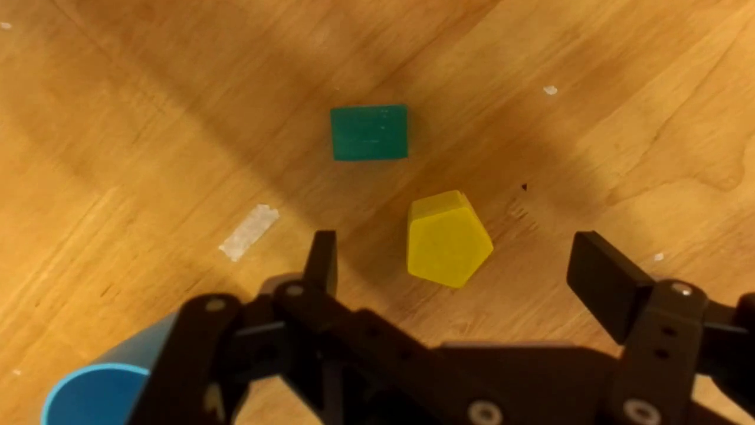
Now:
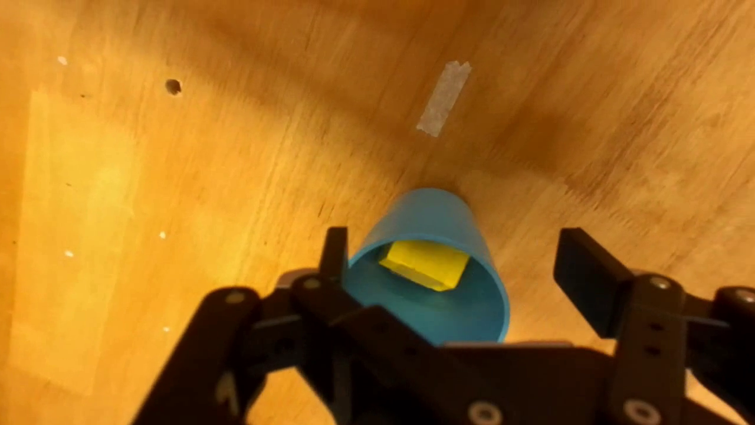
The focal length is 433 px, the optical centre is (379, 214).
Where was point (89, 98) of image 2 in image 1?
out of view
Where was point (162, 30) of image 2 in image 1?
out of view
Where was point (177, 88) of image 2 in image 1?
out of view
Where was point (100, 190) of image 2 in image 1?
out of view
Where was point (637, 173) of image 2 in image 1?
hidden
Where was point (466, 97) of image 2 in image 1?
[269, 238]
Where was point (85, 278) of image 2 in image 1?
out of view
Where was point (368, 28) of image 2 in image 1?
[196, 148]
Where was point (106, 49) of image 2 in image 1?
out of view
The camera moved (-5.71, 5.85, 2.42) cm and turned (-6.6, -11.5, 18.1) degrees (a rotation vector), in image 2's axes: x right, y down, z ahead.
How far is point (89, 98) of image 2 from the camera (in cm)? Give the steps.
In image 1: out of view, so can't triangulate
Estimated depth ≈ 26.7 cm
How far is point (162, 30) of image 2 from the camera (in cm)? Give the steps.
In image 1: out of view, so can't triangulate
Estimated depth ≈ 24.2 cm
